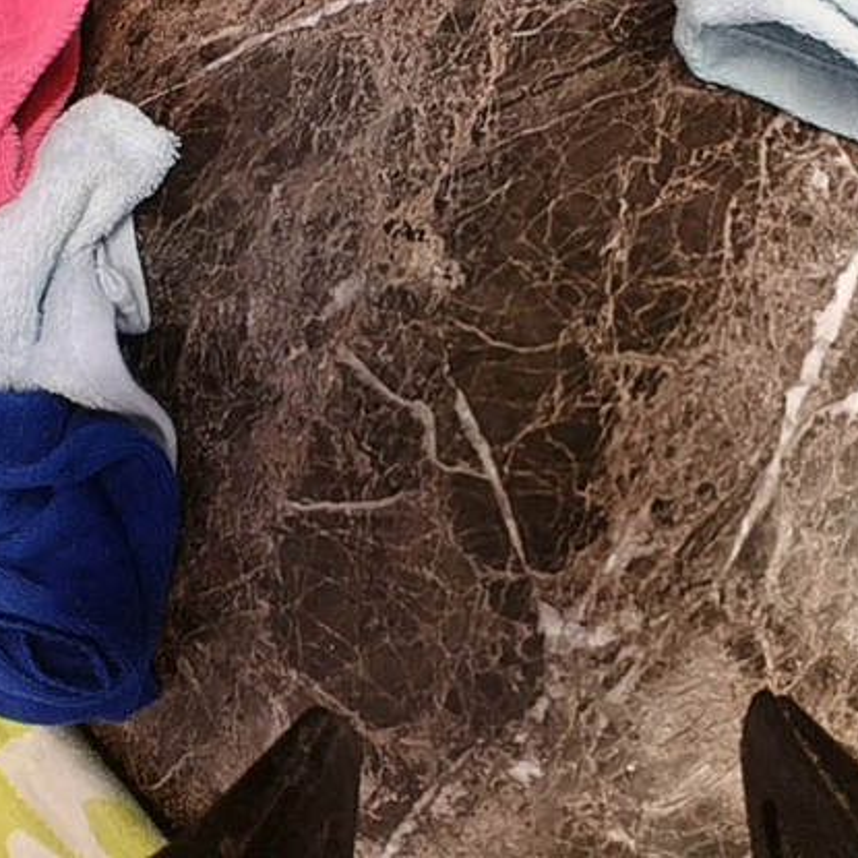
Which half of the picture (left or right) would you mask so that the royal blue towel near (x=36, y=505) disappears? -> left
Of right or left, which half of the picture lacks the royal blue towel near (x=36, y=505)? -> right
